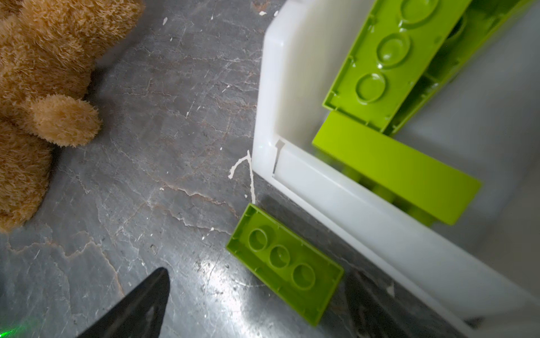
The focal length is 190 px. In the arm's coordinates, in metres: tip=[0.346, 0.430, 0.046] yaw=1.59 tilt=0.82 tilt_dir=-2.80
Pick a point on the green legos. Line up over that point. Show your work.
Green legos: pixel (389, 52)
Spot straight below the gripper: (269, 269)
Error right in the picture: about 0.070 m
Error up in the picture: about 0.093 m
Picture right, in the arm's axes = (cos(yaw), sin(yaw)) = (cos(1.59), sin(1.59)) = (-0.019, 1.000)
Picture up, in the arm's axes = (-sin(yaw), cos(yaw)) = (-1.000, -0.019)
Move = error right * picture right + error up * picture up = 0.070 * (-0.019, 1.000) + 0.093 * (-1.000, -0.019) = (-0.094, 0.068) m
Target = tip + move = (0.346, 0.430) + (-0.094, 0.068) = (0.252, 0.498) m
Distance to move = sqrt((-0.094)^2 + 0.068^2) = 0.116 m
Already lined up (within 0.02 m)? 0.116 >= 0.02, so no
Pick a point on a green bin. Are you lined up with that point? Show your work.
Green bin: pixel (292, 73)
Spot straight below the gripper: (269, 269)
Error right in the picture: about 0.028 m
Error up in the picture: about 0.077 m
Picture right, in the arm's axes = (cos(yaw), sin(yaw)) = (cos(1.59), sin(1.59)) = (-0.019, 1.000)
Picture up, in the arm's axes = (-sin(yaw), cos(yaw)) = (-1.000, -0.019)
Move = error right * picture right + error up * picture up = 0.028 * (-0.019, 1.000) + 0.077 * (-1.000, -0.019) = (-0.078, 0.027) m
Target = tip + move = (0.346, 0.430) + (-0.078, 0.027) = (0.268, 0.457) m
Distance to move = sqrt((-0.078)^2 + 0.027^2) = 0.083 m
Lined up (within 0.02 m)? 0.083 >= 0.02, so no
